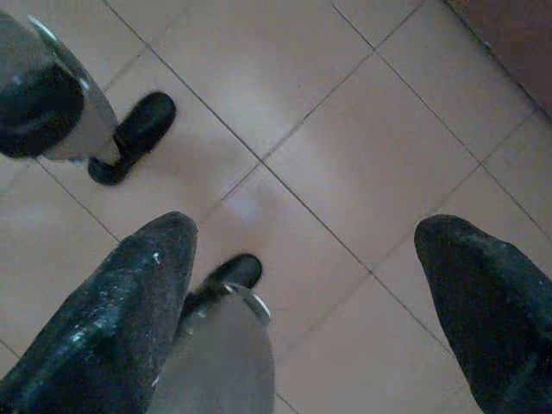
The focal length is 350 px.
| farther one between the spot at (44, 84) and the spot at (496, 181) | the spot at (496, 181) |
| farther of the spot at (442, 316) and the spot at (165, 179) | the spot at (165, 179) |
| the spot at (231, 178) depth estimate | 63.8 centimeters |
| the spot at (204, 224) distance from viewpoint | 63.8 centimeters |
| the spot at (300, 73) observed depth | 63.4 centimeters |
